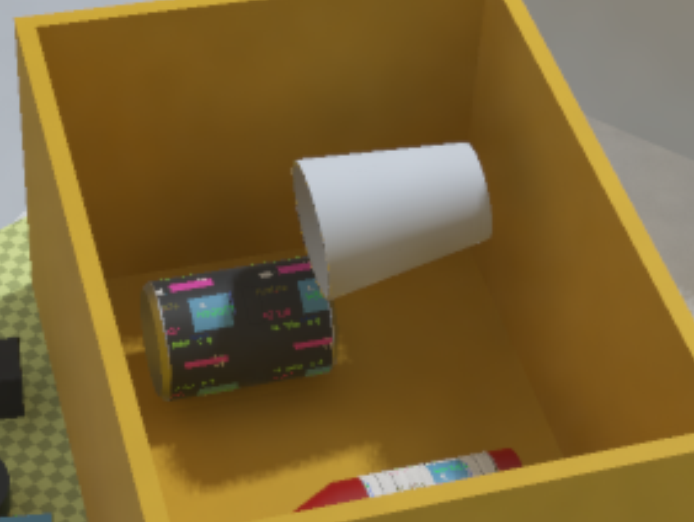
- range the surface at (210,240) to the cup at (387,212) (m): 0.20
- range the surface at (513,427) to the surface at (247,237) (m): 0.22
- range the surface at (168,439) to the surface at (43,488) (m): 0.08
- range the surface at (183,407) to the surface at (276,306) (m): 0.09
